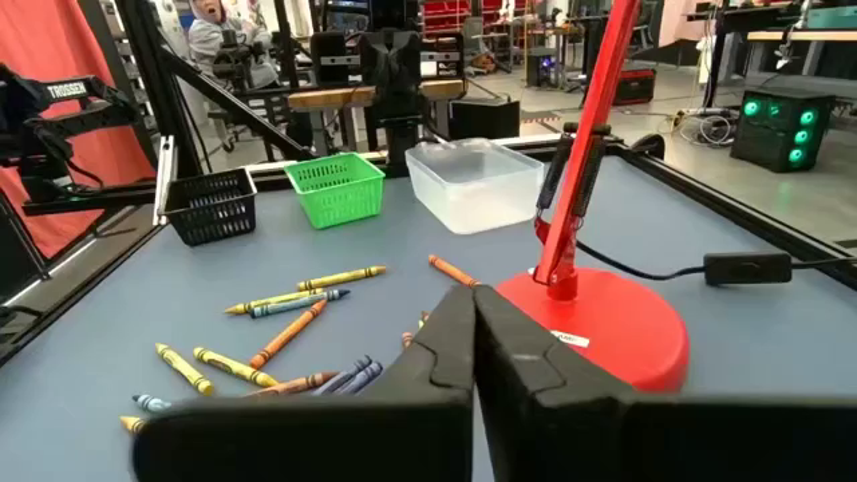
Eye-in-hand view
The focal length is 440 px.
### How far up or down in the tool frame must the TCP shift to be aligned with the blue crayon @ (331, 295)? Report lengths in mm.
129 down

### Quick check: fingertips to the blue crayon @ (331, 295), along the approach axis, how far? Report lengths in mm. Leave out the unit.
260

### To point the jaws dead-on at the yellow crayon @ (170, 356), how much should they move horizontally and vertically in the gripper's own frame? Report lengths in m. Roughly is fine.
0.21 left, then 0.14 down

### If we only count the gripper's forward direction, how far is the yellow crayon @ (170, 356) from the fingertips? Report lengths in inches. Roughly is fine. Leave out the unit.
7

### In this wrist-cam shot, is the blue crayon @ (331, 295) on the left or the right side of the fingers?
left

